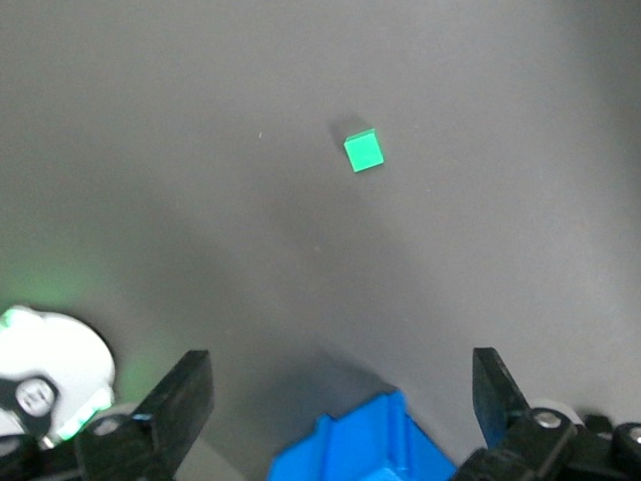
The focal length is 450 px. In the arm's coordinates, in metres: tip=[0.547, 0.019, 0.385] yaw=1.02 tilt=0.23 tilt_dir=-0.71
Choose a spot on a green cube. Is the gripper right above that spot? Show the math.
Green cube: at (361, 146)
Where the gripper would land: (374, 161)
Gap right in the picture ~ -0.013 m
Gap up in the picture ~ 0.018 m
Picture right, in the arm's axes = (cos(yaw), sin(yaw)) = (cos(1.02), sin(1.02)) = (0.523, 0.852)
Picture up, in the arm's axes = (-sin(yaw), cos(yaw)) = (-0.852, 0.523)
Move = gap right * picture right + gap up * picture up = -0.013 * (0.523, 0.852) + 0.018 * (-0.852, 0.523) = (-0.022, -0.002) m
New position = tip + move = (0.547, 0.019) + (-0.022, -0.002) = (0.525, 0.017) m
Distance to move = sqrt((-0.022)**2 + (-0.002)**2) = 0.022 m
Lined up (within 0.02 m)? 0.022 >= 0.02, so no
